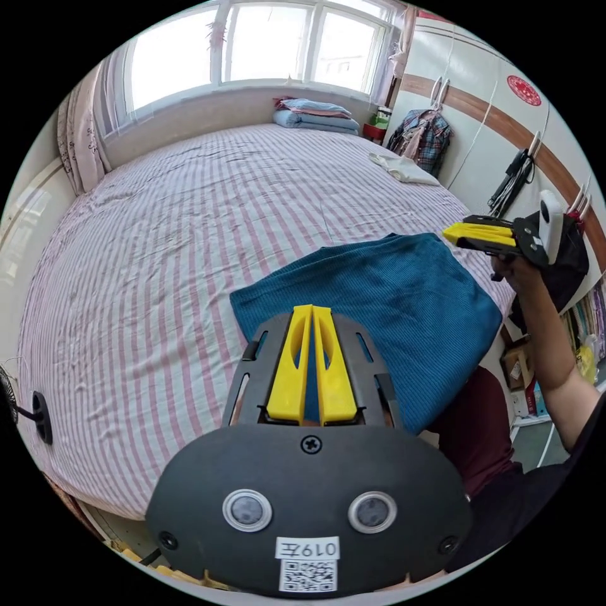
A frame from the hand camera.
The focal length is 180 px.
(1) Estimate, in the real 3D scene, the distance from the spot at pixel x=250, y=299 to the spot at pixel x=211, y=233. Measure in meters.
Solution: Somewhere around 0.289 m.
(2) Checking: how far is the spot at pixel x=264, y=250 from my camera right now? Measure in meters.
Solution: Close to 0.445 m.
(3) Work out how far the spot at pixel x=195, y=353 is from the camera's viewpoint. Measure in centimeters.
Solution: It's 31.6 cm away.
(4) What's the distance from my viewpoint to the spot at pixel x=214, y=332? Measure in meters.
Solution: It's 0.340 m away.
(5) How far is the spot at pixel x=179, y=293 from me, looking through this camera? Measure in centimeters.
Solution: Maybe 36.8 cm.
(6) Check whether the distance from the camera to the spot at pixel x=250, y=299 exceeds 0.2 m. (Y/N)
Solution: Y
